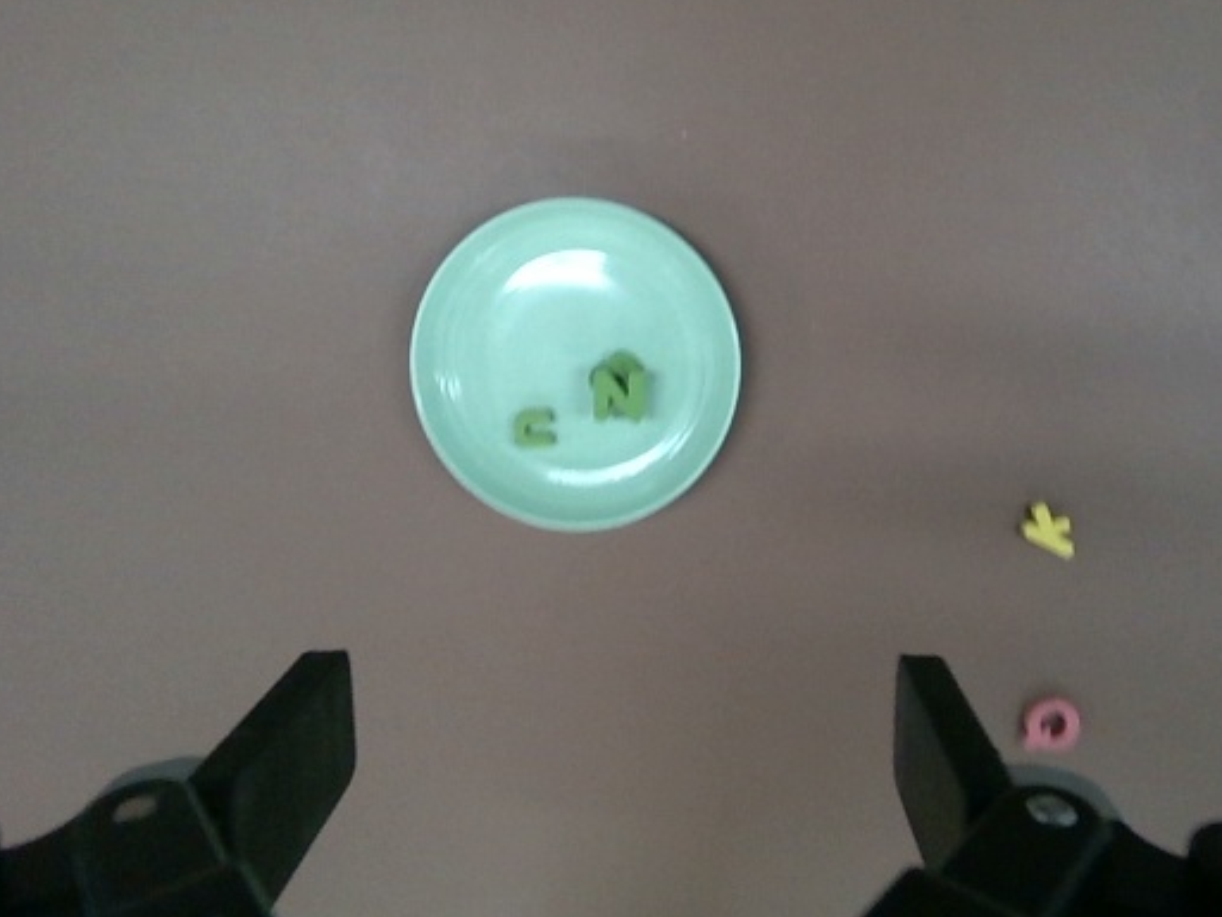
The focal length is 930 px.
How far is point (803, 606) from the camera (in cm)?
59.1
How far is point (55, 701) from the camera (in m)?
0.620
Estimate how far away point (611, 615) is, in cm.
59.7
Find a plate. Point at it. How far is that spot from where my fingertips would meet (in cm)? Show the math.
Where the fingertips would meet: at (623, 706), depth ≈ 16.4 cm
Plate: at (570, 287), depth ≈ 56.9 cm
Ahead = object depth - fingertip depth = 56.9 - 16.4 = 40.5 cm
Right of the fingertips ≈ -5.8 cm
Down from the fingertips ≈ -10.6 cm
Distance = sqrt(ahead^2 + right^2 + down^2) = sqrt(40.5^2 + (-5.8)^2 + (-10.6)^2) = 42.3 cm
